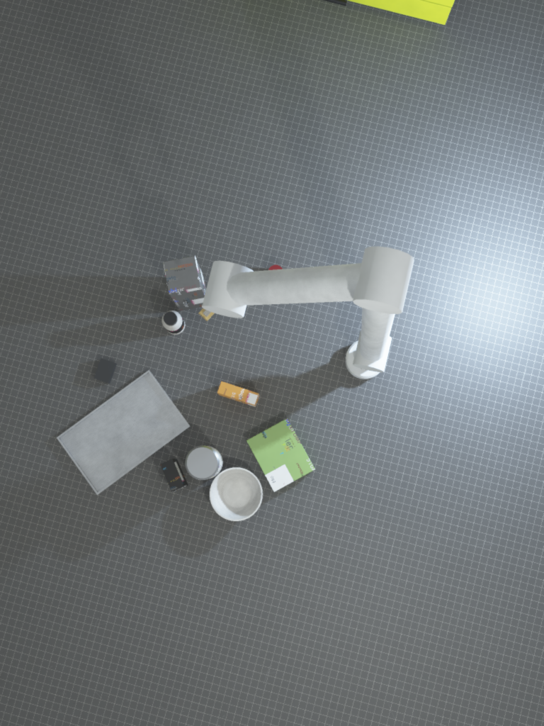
Q1. How far would I have to move to get from the bowl at (236, 494) to the tray at (123, 432) in a straight line, in metres? Round it.
A1. 0.3 m

Q2. What distance separates the box at (238, 393) from the bottle at (173, 322), in metres? Round it.
A2. 0.2 m

Q3. i need the depth for the tray at (123, 432)
Answer in metres. Round it.
A3. 1.9 m

Q4. Determine the distance from the spot at pixel (387, 240) to the spot at pixel (241, 276). Answer in metres. Round it.
A4. 0.8 m

Q5. I'm wondering how far the spot at pixel (74, 427) is from the spot at pixel (313, 430). Answer in metres. Round it.
A5. 0.5 m

Q6. distance camera the spot at pixel (387, 240)
Answer in metres. Round it.
A6. 1.9 m

Q7. How far is it from the spot at pixel (152, 388) over to the spot at pixel (186, 507), in metres? Round it.
A7. 0.3 m

Q8. What is the distance between the camera and the box at (238, 393), in metres? Round it.
A8. 1.8 m

